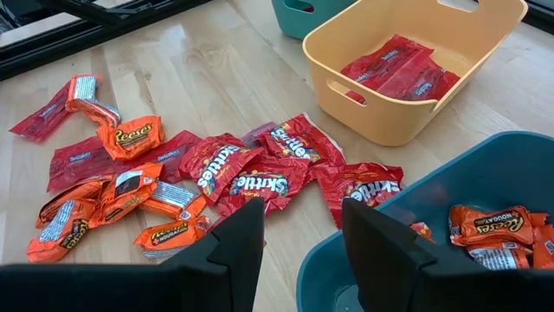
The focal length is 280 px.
In gripper-forward terms, how far away is the orange bin near 464,34 from the tips? No need to be exact.
27 centimetres along the approach axis.

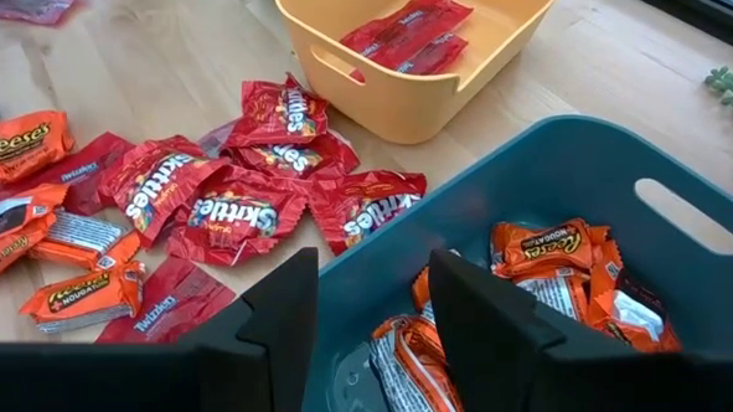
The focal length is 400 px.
In gripper-forward terms, how far away is the orange candy wrapper near 6,152 from the tips? No need to be exact.
18 centimetres along the approach axis.

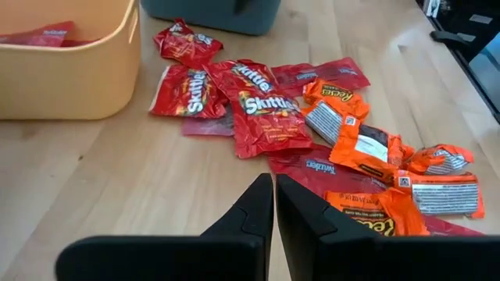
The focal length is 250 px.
In gripper-forward terms, how far away is the glossy teal plastic bin near 245,16 from the tips? No need to be exact.
25 centimetres along the approach axis.

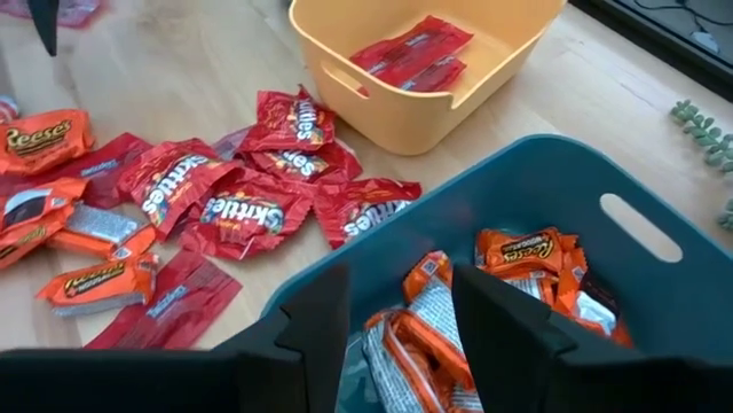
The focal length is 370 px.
In gripper-forward terms, how far away is the red packet near 162,325 from the tips? No need to be exact.
9 centimetres along the approach axis.

